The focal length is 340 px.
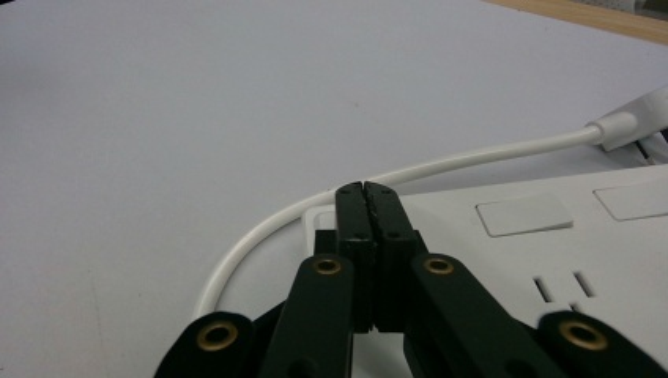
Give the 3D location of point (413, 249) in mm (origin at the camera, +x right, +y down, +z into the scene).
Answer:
(18, 13, 75)

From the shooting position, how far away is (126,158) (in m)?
0.18

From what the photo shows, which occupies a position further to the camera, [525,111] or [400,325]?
[525,111]

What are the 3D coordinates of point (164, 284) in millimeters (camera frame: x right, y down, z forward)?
(-67, 38, 136)

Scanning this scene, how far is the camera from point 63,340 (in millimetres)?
123

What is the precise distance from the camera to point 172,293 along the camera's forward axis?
13.3cm

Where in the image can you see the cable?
(473, 158)

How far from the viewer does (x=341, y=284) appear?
65 millimetres

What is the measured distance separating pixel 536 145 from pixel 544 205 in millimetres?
36

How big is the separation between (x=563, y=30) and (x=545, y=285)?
232 millimetres

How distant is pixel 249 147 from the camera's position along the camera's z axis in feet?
0.61

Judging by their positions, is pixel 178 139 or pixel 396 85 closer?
pixel 178 139

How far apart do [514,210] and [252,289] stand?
0.329 feet

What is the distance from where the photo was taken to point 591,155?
16.9cm

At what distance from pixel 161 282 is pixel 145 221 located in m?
0.04

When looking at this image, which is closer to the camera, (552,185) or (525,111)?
(552,185)

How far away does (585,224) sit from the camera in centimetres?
11.5

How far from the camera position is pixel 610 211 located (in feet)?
0.39
